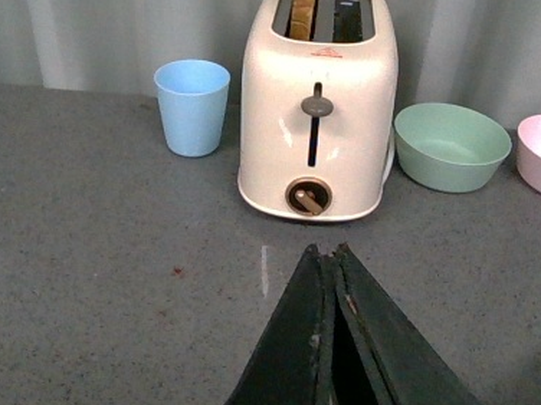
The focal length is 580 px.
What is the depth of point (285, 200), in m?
0.494
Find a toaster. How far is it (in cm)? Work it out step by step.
Position in the image: (317, 92)
Opposite edges: (240, 98), (393, 104)
Size in the image = √((393 − 240)² + (104 − 98)²) = 153 px
Real size ≈ 12.3 cm
Depth = focal length × real size / size in the image = 580 × 12.3 / 153 = 46.6 cm
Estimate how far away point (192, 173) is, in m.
0.592
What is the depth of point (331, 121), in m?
0.447
